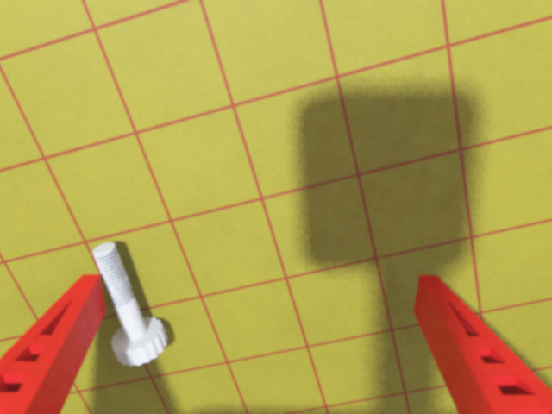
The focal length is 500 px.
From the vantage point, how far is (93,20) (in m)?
0.108

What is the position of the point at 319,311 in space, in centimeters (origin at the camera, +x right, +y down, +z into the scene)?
(1.2, 3.0, 14.1)

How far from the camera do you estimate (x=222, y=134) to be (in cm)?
11.9

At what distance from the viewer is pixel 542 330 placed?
0.472 feet

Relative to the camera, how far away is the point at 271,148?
121mm

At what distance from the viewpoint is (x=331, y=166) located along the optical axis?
0.403 ft

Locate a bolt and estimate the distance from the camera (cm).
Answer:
(136, 330), 13.2 cm

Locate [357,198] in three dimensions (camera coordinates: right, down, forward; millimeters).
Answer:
(20, -2, 126)

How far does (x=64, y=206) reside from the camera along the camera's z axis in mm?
127

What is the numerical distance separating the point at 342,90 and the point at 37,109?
7.2 centimetres

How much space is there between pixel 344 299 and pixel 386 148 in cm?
4.4

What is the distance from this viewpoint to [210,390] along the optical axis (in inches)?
6.07

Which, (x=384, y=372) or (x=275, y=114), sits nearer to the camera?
(x=275, y=114)

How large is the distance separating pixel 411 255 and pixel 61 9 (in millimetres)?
103

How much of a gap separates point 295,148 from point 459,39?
0.043 meters

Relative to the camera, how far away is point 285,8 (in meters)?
0.107
